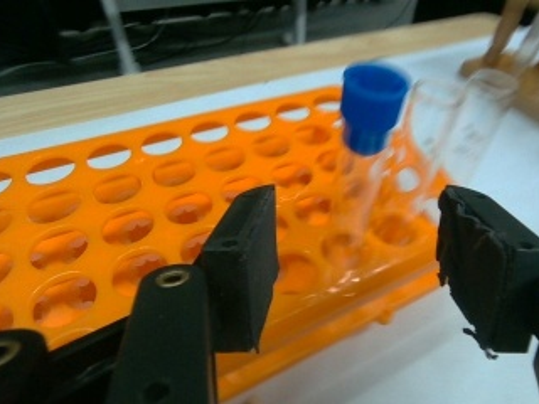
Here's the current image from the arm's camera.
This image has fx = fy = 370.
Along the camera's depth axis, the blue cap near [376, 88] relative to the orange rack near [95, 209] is closer.
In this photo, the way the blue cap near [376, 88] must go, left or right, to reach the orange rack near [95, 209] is left.
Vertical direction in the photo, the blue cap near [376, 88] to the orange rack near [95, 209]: down.
